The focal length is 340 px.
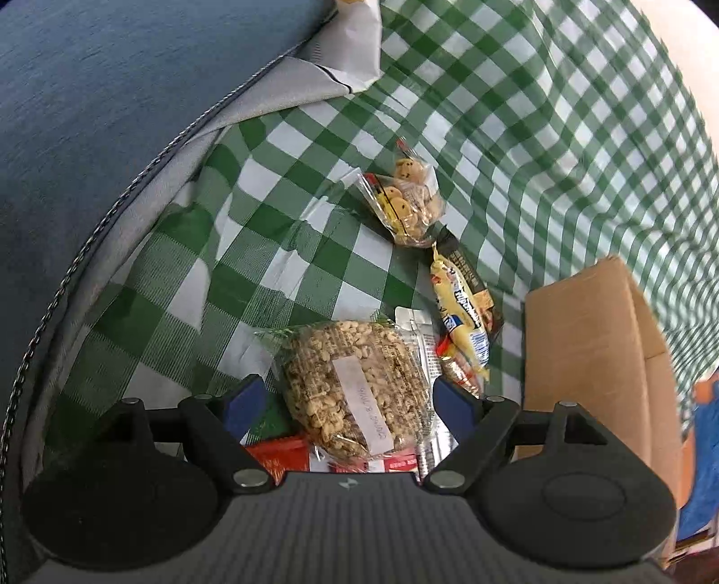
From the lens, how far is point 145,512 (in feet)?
0.144

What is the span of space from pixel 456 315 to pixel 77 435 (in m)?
0.259

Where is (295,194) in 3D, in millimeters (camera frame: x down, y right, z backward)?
(-79, -41, -241)

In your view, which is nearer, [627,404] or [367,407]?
[367,407]

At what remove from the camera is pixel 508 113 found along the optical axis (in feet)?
1.238

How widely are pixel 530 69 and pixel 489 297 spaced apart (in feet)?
1.020

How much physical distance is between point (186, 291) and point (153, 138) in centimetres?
8.4

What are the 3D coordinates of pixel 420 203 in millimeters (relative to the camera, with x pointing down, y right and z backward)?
(-73, 52, -241)

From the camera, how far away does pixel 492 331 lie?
288mm

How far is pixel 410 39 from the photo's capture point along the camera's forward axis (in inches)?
13.05

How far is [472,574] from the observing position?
0.035 m

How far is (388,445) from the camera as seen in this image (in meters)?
0.159

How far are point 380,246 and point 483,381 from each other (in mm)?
151

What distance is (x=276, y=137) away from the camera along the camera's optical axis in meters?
0.252

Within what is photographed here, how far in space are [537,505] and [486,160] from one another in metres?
0.486

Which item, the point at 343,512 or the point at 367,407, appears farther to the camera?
the point at 367,407

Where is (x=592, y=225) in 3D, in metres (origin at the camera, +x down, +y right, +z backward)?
(-0.134, 0.433, -0.475)

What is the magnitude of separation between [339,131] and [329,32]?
4.85 inches

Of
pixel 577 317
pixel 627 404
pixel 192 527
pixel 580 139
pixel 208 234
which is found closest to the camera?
pixel 192 527

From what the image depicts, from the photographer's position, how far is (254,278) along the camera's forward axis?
0.200m

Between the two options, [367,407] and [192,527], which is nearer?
[192,527]

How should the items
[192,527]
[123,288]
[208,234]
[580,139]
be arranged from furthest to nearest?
[580,139], [208,234], [123,288], [192,527]

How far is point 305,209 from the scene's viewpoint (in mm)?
240
